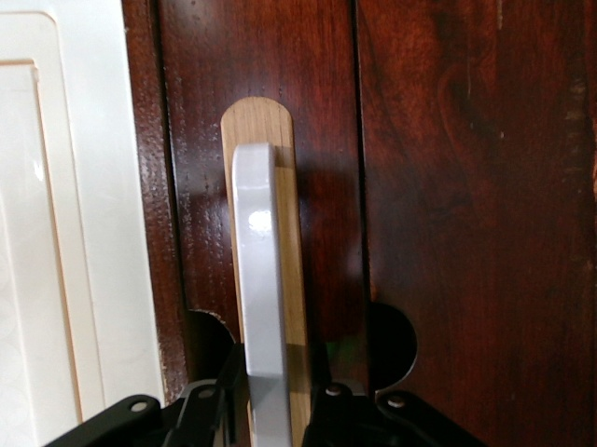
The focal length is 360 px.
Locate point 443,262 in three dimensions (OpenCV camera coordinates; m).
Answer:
(0.060, 0.014, 0.152)

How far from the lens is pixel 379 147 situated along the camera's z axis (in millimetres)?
146

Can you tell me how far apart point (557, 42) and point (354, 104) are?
0.265 ft

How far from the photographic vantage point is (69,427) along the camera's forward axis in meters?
0.169

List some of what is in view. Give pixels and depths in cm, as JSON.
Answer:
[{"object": "pale wood strip", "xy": [297, 280], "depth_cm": 14.4}, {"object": "handle", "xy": [256, 262], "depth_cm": 12.4}]

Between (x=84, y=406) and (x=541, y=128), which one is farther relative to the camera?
(x=84, y=406)

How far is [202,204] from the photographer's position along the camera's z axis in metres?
0.153

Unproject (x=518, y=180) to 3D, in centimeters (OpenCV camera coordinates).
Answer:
(8.9, -2.0, 14.7)

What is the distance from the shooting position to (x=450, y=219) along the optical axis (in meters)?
0.150

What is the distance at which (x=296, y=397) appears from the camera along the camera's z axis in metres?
0.145

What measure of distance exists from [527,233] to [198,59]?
0.503ft

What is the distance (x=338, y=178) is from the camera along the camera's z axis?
0.488 feet

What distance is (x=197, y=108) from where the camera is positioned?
0.486 feet

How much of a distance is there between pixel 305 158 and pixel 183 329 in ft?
0.303

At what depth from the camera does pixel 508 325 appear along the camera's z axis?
155mm

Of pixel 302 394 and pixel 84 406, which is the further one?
pixel 84 406

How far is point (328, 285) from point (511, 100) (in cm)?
10.5
